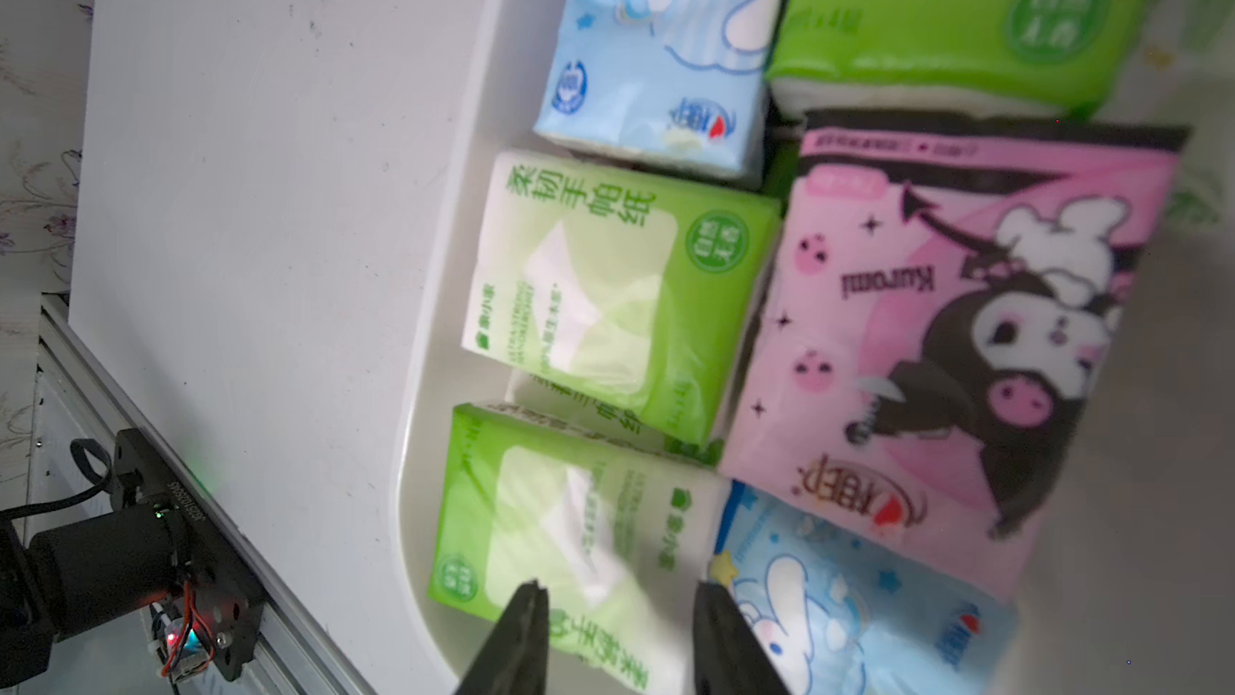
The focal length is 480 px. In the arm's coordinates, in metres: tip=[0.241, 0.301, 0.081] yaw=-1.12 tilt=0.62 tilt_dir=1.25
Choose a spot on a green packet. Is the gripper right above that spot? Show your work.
Green packet: pixel (561, 518)
Going straight down, the gripper lands at: (637, 578)
Error right in the image ≈ -0.018 m
Error up in the image ≈ 0.010 m
Image right, in the arm's axes = (cos(yaw), sin(yaw)) = (cos(-1.12), sin(-1.12)) = (0.436, -0.900)
Image up, in the arm's axes = (-sin(yaw), cos(yaw)) = (0.900, 0.436)
Move = error right × image right + error up × image up = -0.018 × (0.436, -0.900) + 0.010 × (0.900, 0.436) = (0.001, 0.021) m
Target = tip + move = (0.241, 0.301) + (0.001, 0.021) = (0.242, 0.322) m
Distance to move = √(0.001² + 0.021²) = 0.021 m
Lined up (within 0.02 m)? 0.021 ≥ 0.02, so no
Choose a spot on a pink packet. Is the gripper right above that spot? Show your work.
Pink packet: pixel (961, 326)
Going straight down, the gripper lands at: (637, 578)
Error right in the image ≈ 0.057 m
Error up in the image ≈ 0.054 m
Image right, in the arm's axes = (cos(yaw), sin(yaw)) = (cos(-1.12), sin(-1.12)) = (0.436, -0.900)
Image up, in the arm's axes = (-sin(yaw), cos(yaw)) = (0.900, 0.436)
Move = error right × image right + error up × image up = 0.057 × (0.436, -0.900) + 0.054 × (0.900, 0.436) = (0.073, -0.028) m
Target = tip + move = (0.241, 0.301) + (0.073, -0.028) = (0.314, 0.273) m
Distance to move = √(0.073² + (-0.028)²) = 0.078 m
Lined up (within 0.02 m)? 0.078 ≥ 0.02, so no
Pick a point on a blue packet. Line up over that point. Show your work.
Blue packet: pixel (652, 36)
Going straight down, the gripper lands at: (637, 578)
Error right in the image ≈ 0.003 m
Error up in the image ≈ 0.107 m
Image right, in the arm's axes = (cos(yaw), sin(yaw)) = (cos(-1.12), sin(-1.12)) = (0.436, -0.900)
Image up, in the arm's axes = (-sin(yaw), cos(yaw)) = (0.900, 0.436)
Move = error right × image right + error up × image up = 0.003 × (0.436, -0.900) + 0.107 × (0.900, 0.436) = (0.098, 0.044) m
Target = tip + move = (0.241, 0.301) + (0.098, 0.044) = (0.339, 0.345) m
Distance to move = √(0.098² + 0.044²) = 0.107 m
Lined up already (within 0.02 m)? 0.107 ≥ 0.02, so no
